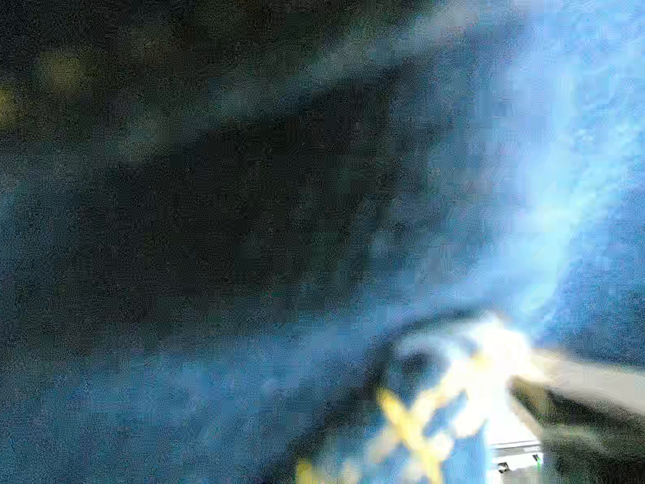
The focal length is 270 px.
Is the surface at (349, 465) less than 2 inches out from the lens? True or false? False.
depth from camera for the surface at (357, 459)
Measure in inches. Spell it out. Three inches.
How far is the surface at (329, 394) from me, looking through this camera? Measure in inches. Spell it out. Three inches.
Distance of the surface at (315, 431) from the lens? Measure in inches. Spell it out. Three inches.
